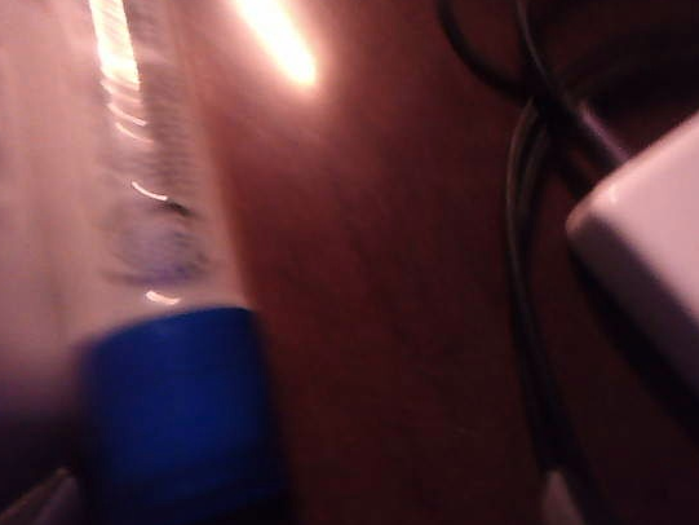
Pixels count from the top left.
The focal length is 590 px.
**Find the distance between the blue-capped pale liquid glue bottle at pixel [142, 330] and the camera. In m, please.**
0.125

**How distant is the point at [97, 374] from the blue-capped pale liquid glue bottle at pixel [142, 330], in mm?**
13

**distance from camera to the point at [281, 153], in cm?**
17.9

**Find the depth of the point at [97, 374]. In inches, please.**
5.0

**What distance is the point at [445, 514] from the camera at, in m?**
0.149

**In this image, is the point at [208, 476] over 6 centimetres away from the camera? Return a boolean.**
true

